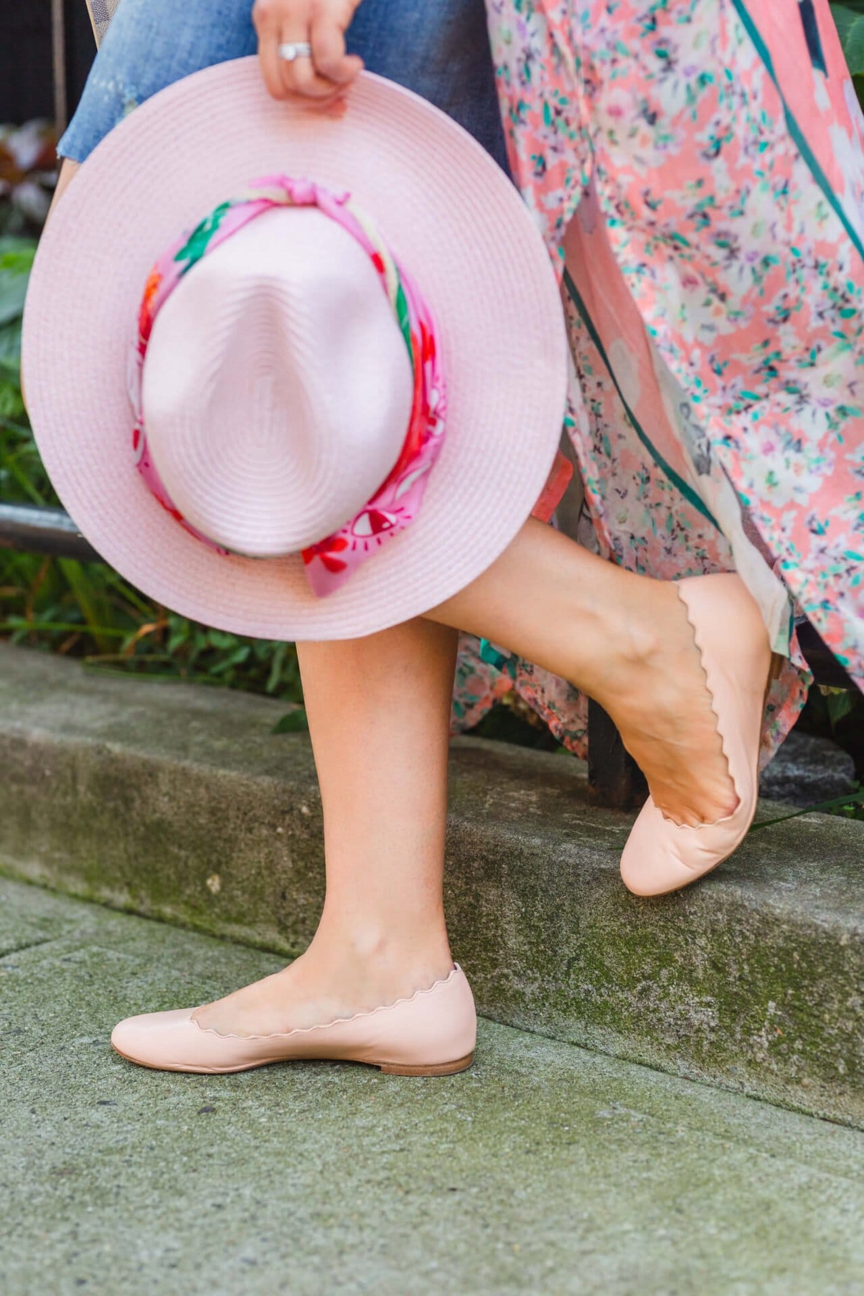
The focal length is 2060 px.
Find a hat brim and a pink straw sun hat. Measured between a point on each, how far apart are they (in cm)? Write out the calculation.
Hat brim: at (432, 244), depth ~ 130.8 cm
Pink straw sun hat: at (294, 358), depth ~ 126.3 cm
Difference in the image plane ~ 11.5 cm
Depth difference = 130.8 - 126.3 = 4.5 cm
Distance = sqrt(difference in the image plane**2 + depth difference**2) = sqrt(11.5**2 + 4.5**2) = 12.3 cm
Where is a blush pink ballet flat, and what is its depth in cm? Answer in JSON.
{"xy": [345, 1039], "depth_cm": 143.0}
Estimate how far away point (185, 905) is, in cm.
175.4
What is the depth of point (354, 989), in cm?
143.2
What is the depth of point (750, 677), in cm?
140.6
